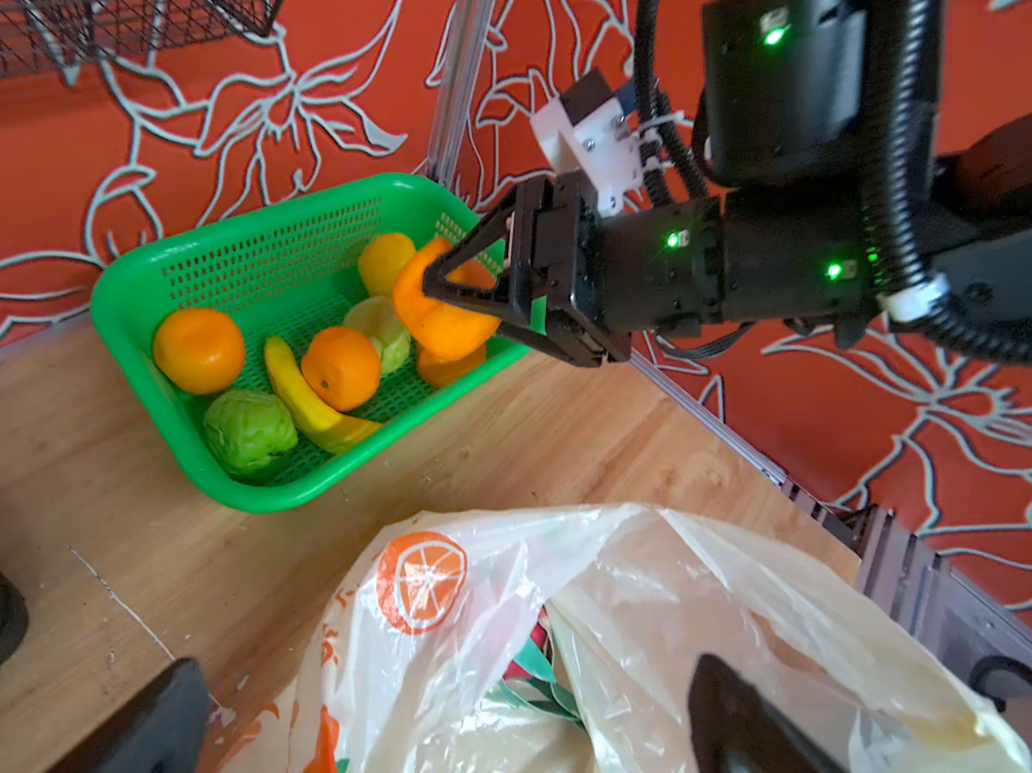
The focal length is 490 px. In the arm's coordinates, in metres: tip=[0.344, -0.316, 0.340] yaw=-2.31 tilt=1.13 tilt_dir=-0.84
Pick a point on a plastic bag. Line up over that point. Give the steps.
Plastic bag: at (397, 757)
Spot straight below the gripper: (366, 755)
Offset right in the image ≈ 0.013 m
Offset up in the image ≈ -0.001 m
Image right, in the arm's axes = (cos(yaw), sin(yaw)) = (cos(-2.31), sin(-2.31)) = (-0.674, -0.739)
Image up, in the arm's axes = (-sin(yaw), cos(yaw)) = (0.739, -0.674)
Move = offset right × image right + offset up × image up = 0.013 × (-0.674, -0.739) + (-0.001) × (0.739, -0.674) = (-0.010, -0.009) m
New position = tip + move = (0.344, -0.316) + (-0.010, -0.009) = (0.334, -0.325) m
Length of the move = √((-0.010)² + (-0.009)²) = 0.013 m
Lined up already (within 0.02 m)? 0.013 < 0.02, so yes
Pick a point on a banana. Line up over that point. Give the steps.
Banana: at (333, 429)
Spot straight below the gripper: (366, 755)
Offset right in the image ≈ -0.039 m
Offset up in the image ≈ 0.235 m
Image right, in the arm's axes = (cos(yaw), sin(yaw)) = (cos(-2.31), sin(-2.31)) = (-0.674, -0.739)
Image up, in the arm's axes = (-sin(yaw), cos(yaw)) = (0.739, -0.674)
Move = offset right × image right + offset up × image up = -0.039 × (-0.674, -0.739) + 0.235 × (0.739, -0.674) = (0.200, -0.130) m
New position = tip + move = (0.344, -0.316) + (0.200, -0.130) = (0.544, -0.446) m
Length of the move = √(0.200² + (-0.130)²) = 0.239 m
Lined up already (within 0.02 m)? 0.239 ≥ 0.02, so no
